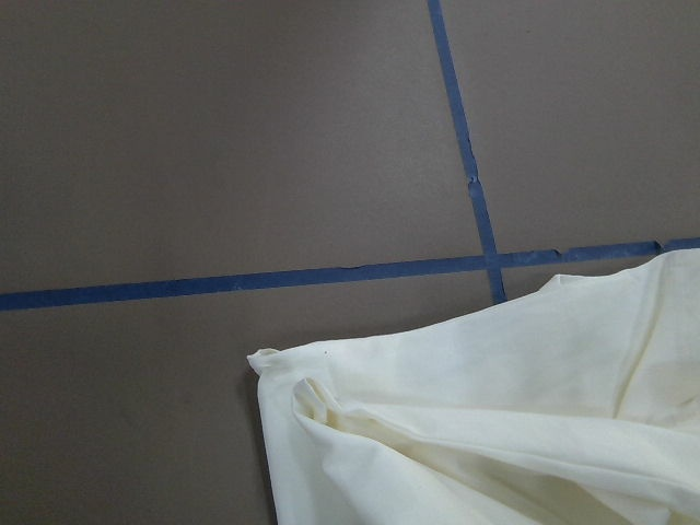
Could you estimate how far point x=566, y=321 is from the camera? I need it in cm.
32.6 centimeters
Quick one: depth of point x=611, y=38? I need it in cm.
41.5 centimeters
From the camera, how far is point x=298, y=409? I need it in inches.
11.2 inches
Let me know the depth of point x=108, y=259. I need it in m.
0.305 meters
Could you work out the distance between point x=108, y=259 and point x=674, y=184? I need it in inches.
15.7 inches
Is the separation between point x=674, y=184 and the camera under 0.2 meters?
No
